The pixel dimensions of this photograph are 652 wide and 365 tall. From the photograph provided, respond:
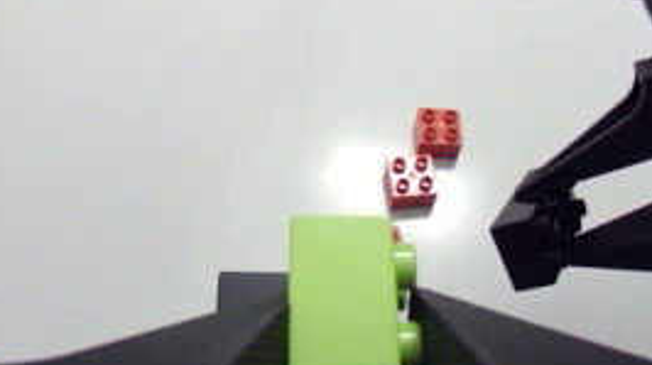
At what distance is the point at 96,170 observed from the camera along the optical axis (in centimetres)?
39.8

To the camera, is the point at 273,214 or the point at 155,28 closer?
the point at 273,214

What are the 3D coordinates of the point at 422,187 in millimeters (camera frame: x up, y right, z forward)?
(-3, 65, 368)

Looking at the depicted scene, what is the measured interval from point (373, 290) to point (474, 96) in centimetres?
35.4

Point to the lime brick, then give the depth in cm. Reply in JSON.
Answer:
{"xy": [346, 307], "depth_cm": 10.6}

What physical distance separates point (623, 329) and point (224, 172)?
1.001ft

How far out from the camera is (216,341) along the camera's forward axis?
0.079 m

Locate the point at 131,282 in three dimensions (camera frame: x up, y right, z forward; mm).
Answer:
(-68, -132, 356)

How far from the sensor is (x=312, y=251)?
11.3cm

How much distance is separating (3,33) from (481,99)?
17.92 inches

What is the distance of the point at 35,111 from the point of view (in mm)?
425

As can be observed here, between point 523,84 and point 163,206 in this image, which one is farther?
point 523,84

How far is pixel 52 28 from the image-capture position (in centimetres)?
47.3

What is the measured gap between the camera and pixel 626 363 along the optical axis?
6.0 cm

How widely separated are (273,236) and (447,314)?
287 mm

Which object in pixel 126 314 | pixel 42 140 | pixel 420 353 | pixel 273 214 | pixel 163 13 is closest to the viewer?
pixel 420 353

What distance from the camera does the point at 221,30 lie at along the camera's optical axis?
465 millimetres

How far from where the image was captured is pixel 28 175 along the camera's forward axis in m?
0.395
